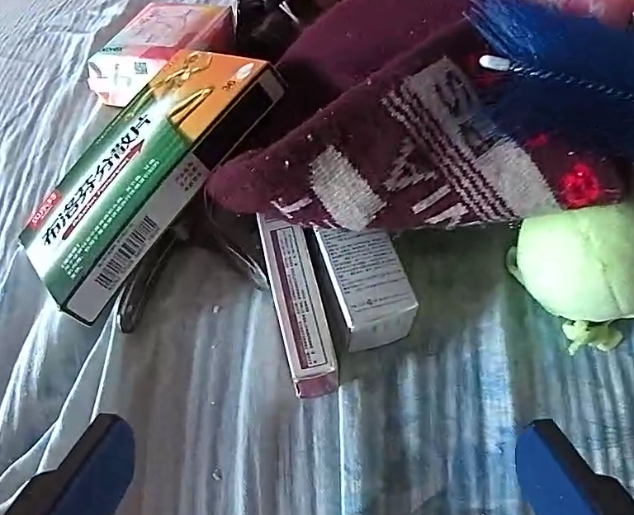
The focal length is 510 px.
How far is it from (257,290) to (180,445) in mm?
81

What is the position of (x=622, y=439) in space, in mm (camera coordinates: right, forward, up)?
(140, 190, -81)

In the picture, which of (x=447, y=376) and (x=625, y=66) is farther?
(x=447, y=376)

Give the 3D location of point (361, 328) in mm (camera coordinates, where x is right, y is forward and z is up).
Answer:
(18, 201, -28)

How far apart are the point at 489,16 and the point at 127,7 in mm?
357

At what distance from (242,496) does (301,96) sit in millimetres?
181

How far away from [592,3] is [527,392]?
190 mm

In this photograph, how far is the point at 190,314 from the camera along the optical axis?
0.776 feet

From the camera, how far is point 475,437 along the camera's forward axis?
0.20 m

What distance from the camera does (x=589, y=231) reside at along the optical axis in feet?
0.60

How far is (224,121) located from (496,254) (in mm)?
147

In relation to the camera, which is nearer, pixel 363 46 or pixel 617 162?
pixel 617 162

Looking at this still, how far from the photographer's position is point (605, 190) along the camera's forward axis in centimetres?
17.1

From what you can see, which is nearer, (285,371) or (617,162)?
(617,162)

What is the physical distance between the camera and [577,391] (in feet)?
0.67

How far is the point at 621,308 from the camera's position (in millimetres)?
190

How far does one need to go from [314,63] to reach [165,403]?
17.1 centimetres

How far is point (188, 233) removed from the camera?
0.25m

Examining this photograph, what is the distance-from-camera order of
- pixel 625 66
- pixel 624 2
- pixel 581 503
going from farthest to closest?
pixel 624 2, pixel 625 66, pixel 581 503

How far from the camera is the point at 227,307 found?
0.779ft

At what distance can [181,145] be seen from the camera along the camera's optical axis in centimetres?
21.4

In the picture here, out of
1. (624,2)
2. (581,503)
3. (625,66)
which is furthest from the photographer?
(624,2)

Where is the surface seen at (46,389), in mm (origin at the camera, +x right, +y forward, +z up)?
(-127, 209, -61)
